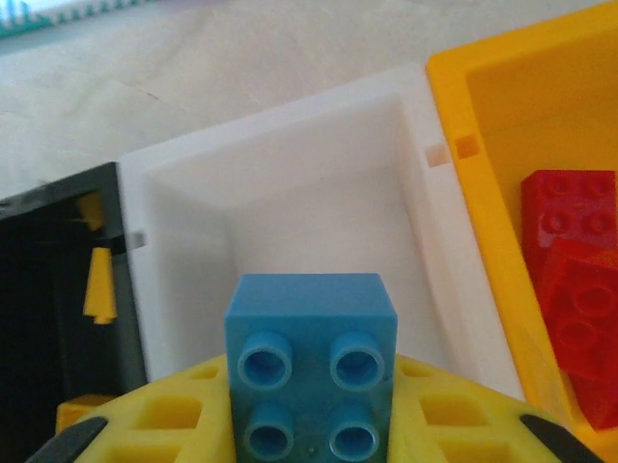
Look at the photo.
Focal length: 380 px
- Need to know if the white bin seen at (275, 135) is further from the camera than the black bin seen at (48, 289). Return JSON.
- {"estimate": false}
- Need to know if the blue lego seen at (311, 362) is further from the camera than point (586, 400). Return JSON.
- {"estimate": false}
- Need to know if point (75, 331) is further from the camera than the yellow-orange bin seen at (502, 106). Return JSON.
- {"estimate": true}
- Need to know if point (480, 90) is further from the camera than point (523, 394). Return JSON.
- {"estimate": true}
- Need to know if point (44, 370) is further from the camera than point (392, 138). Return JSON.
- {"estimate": true}
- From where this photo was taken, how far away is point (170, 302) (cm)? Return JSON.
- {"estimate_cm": 14.1}
